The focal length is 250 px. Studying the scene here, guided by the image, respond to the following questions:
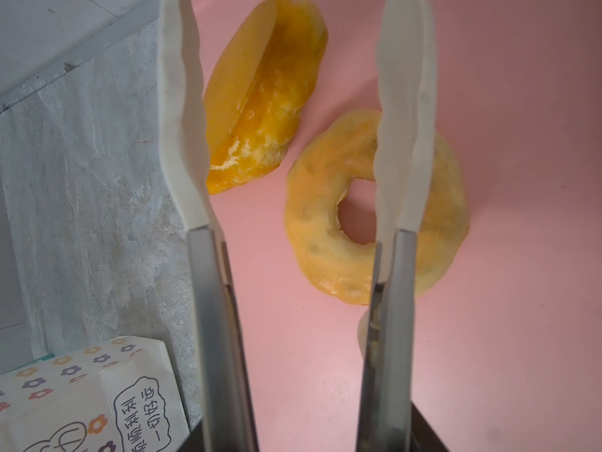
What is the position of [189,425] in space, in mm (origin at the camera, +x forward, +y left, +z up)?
(274, 124, -209)

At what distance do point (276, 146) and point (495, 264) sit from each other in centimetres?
13.4

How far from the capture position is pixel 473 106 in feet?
0.432

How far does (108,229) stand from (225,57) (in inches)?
10.85

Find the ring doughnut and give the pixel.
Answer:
[315, 219]

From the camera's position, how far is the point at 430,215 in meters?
0.120

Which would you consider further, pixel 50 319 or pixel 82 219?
pixel 50 319

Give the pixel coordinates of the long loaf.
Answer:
(260, 98)

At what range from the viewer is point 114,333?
0.336 m

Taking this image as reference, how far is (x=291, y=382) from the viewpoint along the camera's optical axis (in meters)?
0.200

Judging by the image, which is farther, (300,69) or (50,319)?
(50,319)

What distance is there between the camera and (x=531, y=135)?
12.1 centimetres

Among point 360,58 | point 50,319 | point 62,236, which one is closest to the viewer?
point 360,58

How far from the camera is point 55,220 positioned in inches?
15.27

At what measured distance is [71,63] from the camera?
13.80 inches

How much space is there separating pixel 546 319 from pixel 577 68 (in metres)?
0.110

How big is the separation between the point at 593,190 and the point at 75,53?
20.07 inches

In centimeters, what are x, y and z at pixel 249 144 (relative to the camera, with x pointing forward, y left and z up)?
(14.5, 2.9, 4.1)

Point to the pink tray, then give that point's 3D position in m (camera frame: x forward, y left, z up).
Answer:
[510,196], at (0.126, -0.107, 0.014)

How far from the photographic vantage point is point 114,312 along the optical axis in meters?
0.331
